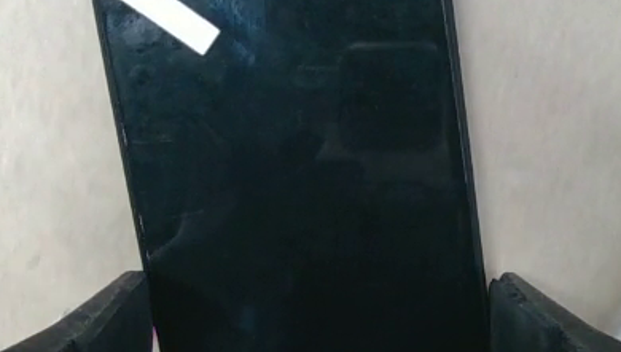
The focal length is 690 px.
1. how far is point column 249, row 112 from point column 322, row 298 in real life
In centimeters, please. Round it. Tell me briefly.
From point column 322, row 298 to point column 249, row 112 it is 4 centimeters.
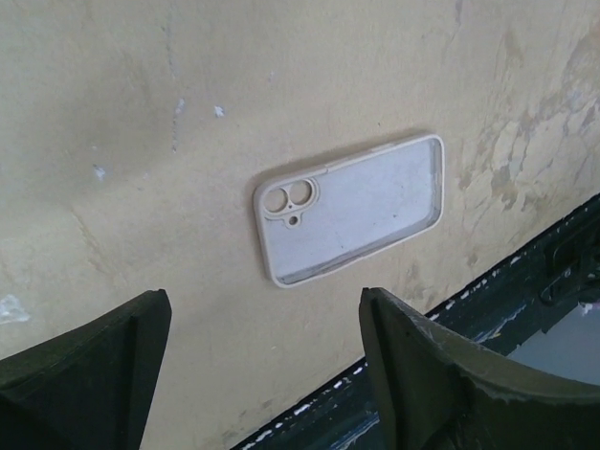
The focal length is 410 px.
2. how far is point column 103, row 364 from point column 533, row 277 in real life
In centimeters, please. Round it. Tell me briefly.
From point column 533, row 277 to point column 103, row 364 it is 45 centimeters.
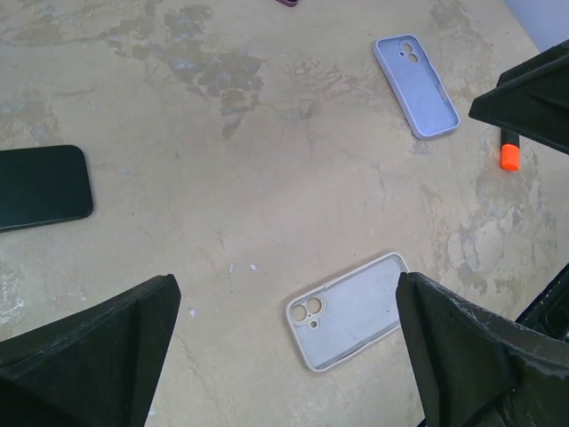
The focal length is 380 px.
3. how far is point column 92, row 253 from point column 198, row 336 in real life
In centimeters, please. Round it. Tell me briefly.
From point column 198, row 336 to point column 92, row 253 it is 12 centimeters.
